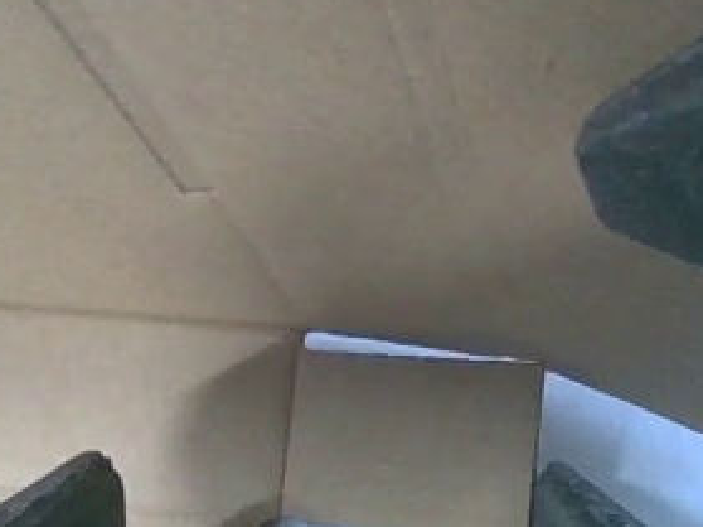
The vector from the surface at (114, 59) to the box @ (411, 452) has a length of 0.078 m.
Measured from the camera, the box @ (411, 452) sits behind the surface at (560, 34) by 0.074 m.
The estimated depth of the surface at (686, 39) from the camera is 0.080 m.
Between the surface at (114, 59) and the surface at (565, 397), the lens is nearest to the surface at (114, 59).
